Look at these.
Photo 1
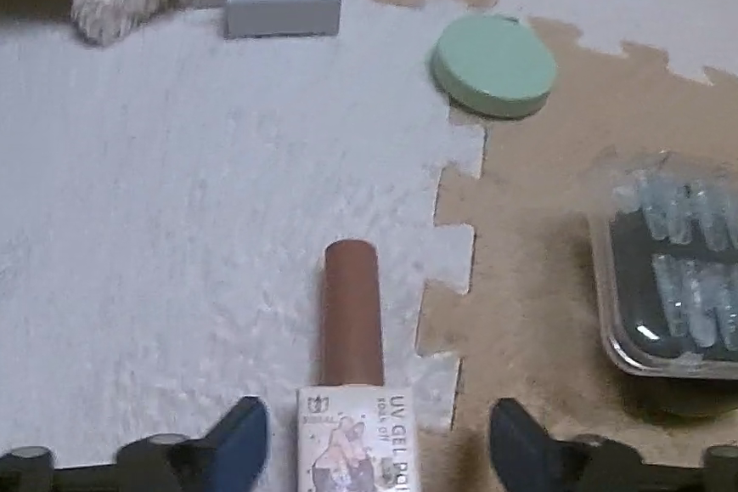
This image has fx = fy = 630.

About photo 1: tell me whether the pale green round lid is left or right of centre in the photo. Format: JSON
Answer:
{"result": "right"}
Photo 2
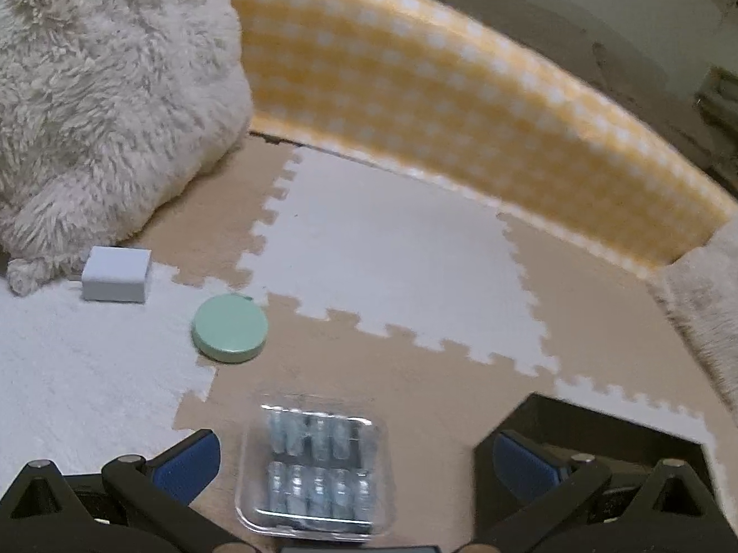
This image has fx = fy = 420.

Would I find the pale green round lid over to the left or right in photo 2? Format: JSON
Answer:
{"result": "left"}
